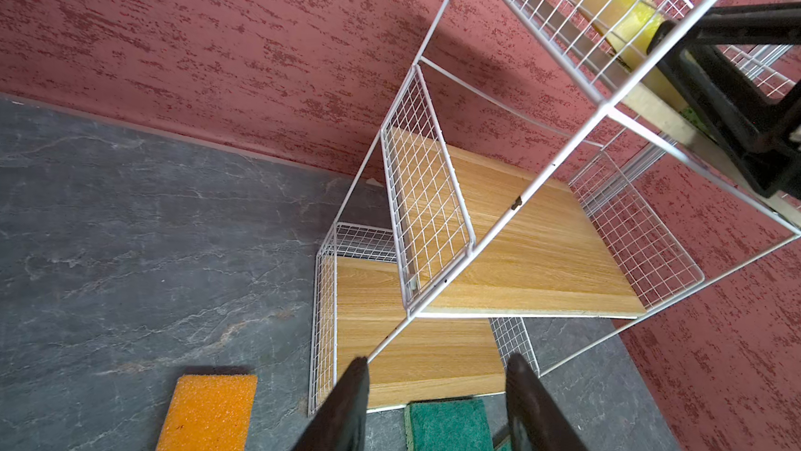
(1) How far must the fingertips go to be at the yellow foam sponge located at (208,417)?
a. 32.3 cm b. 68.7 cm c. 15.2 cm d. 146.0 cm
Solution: a
